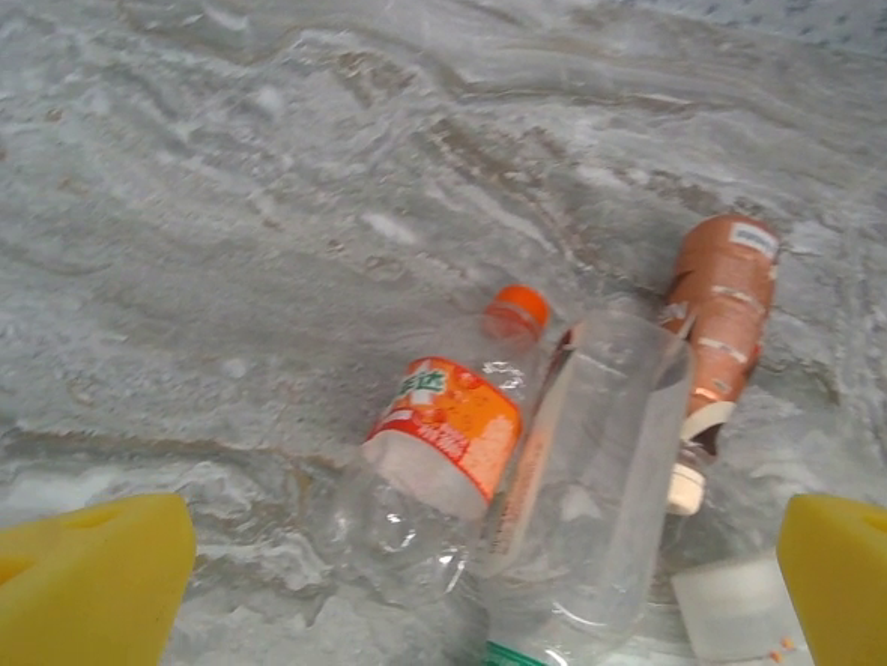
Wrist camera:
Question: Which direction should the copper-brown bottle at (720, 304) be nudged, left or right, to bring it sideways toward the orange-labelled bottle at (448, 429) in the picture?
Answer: left

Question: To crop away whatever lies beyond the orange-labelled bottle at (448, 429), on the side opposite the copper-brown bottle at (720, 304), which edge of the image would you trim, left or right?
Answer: left

